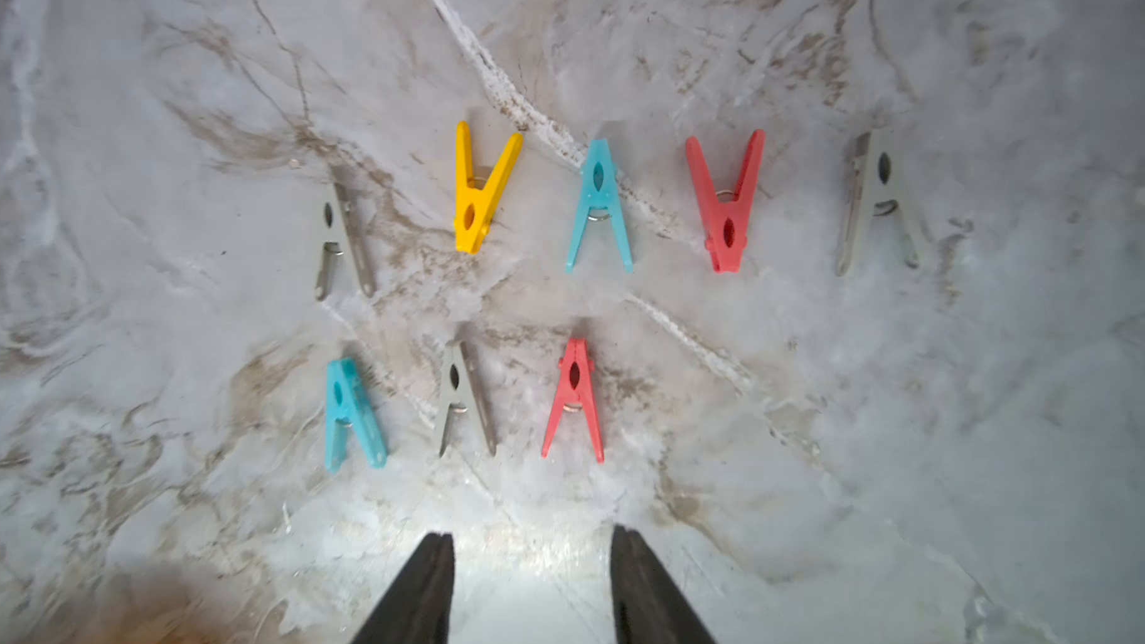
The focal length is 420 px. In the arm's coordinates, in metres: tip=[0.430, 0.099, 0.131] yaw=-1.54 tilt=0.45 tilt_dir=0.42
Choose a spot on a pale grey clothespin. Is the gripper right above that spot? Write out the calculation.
Pale grey clothespin: pixel (348, 246)
Spot straight below the gripper: (577, 413)
Offset right in the image ≈ -0.112 m
Offset up in the image ≈ 0.074 m
Image right, in the arm's axes = (cos(yaw), sin(yaw)) = (cos(-1.54), sin(-1.54)) = (0.031, -1.000)
Image up, in the arm's axes = (-sin(yaw), cos(yaw)) = (1.000, 0.031)
Move = offset right × image right + offset up × image up = -0.112 × (0.031, -1.000) + 0.074 × (1.000, 0.031) = (0.071, 0.114) m
Goal = tip + move = (0.430, 0.099) + (0.071, 0.114) = (0.501, 0.213) m
Distance to move = √(0.071² + 0.114²) = 0.134 m
Lined up (within 0.02 m)? 0.134 ≥ 0.02, so no
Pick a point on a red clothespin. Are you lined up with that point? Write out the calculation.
Red clothespin: pixel (724, 214)
Spot straight below the gripper: (577, 413)
Offset right in the image ≈ 0.062 m
Offset up in the image ≈ 0.085 m
Image right, in the arm's axes = (cos(yaw), sin(yaw)) = (cos(-1.54), sin(-1.54)) = (0.031, -1.000)
Image up, in the arm's axes = (-sin(yaw), cos(yaw)) = (1.000, 0.031)
Move = offset right × image right + offset up × image up = 0.062 × (0.031, -1.000) + 0.085 × (1.000, 0.031) = (0.087, -0.059) m
Goal = tip + move = (0.430, 0.099) + (0.087, -0.059) = (0.517, 0.040) m
Distance to move = √(0.087² + (-0.059)²) = 0.105 m
Lined up (within 0.02 m)? 0.105 ≥ 0.02, so no
